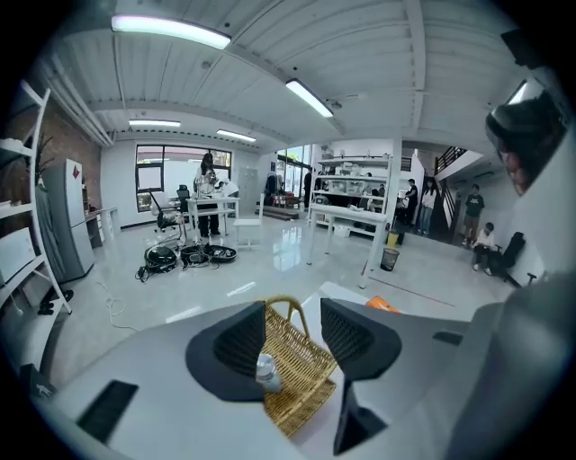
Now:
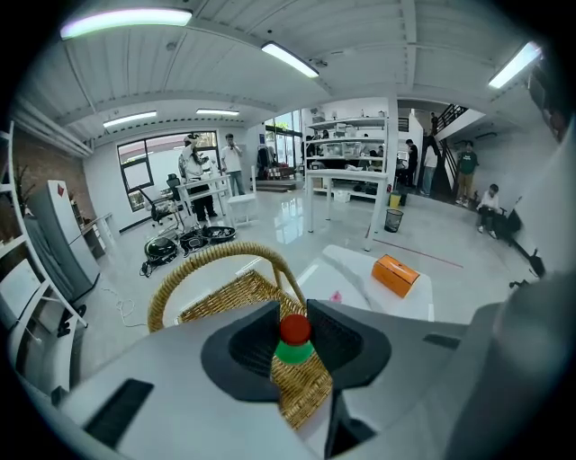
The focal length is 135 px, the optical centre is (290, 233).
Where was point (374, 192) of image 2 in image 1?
[373, 230]
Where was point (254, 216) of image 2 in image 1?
[256, 241]
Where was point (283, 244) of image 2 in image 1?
[279, 272]
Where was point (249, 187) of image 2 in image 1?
[255, 211]
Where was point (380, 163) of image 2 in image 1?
[380, 202]
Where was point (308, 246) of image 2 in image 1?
[304, 277]
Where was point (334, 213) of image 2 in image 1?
[333, 247]
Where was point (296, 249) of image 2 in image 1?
[292, 278]
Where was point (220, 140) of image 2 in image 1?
[233, 162]
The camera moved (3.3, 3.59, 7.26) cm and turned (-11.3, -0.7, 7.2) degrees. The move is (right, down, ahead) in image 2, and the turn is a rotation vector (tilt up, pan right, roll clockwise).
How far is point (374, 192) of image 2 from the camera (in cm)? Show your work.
Match in image 1: (373, 230)
Lens distortion: too large to triangulate
Depth ≈ 277.8 cm
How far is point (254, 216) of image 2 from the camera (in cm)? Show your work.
Match in image 1: (256, 241)
Lens distortion: small
With the camera's turn undone = (256, 241) rotated by (11.3, 0.7, -7.2) degrees = (257, 218)
Parallax in x = 257 - 254 = 3 px, too small to triangulate
Depth ≈ 228.7 cm
